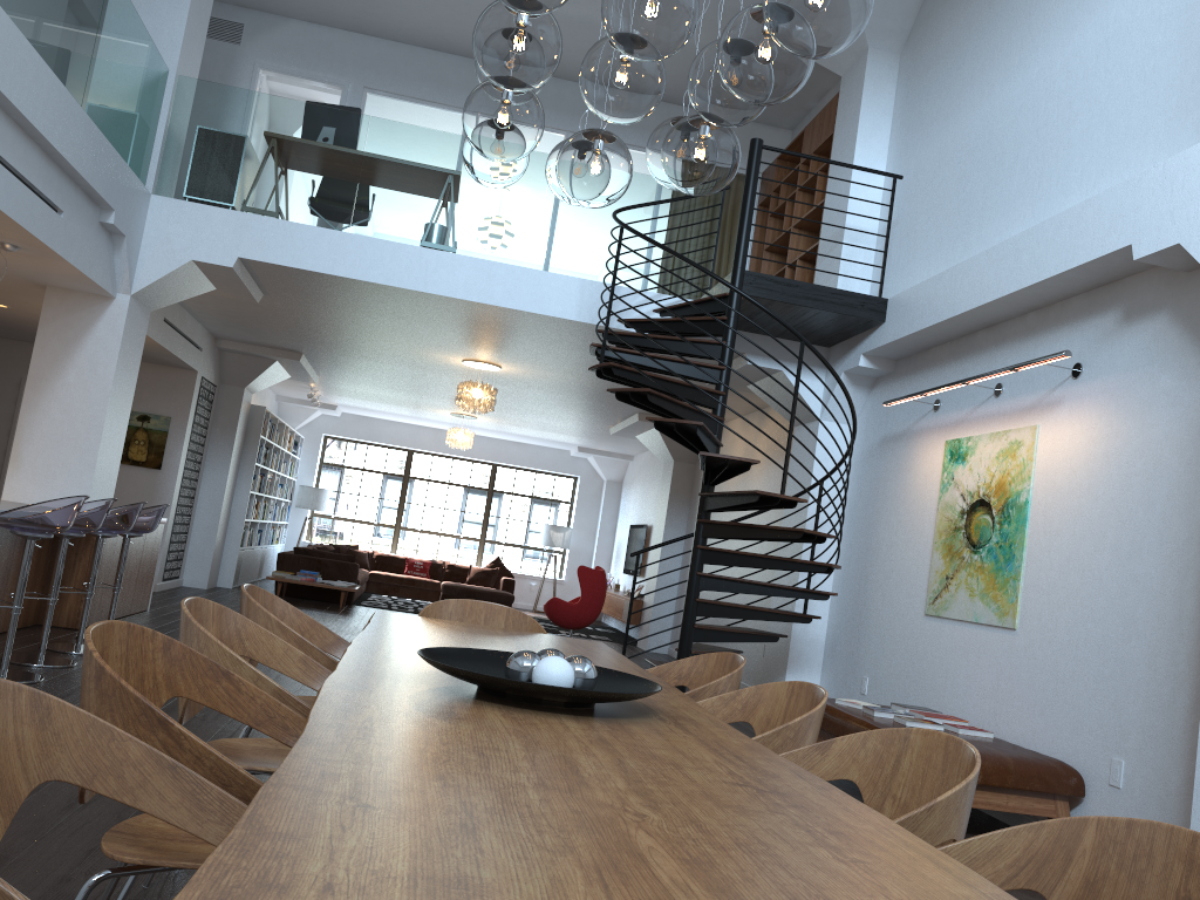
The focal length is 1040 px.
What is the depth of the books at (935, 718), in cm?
612.2
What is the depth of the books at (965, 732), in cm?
579.7
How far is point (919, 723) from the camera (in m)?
5.763
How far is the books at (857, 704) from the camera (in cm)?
633.7
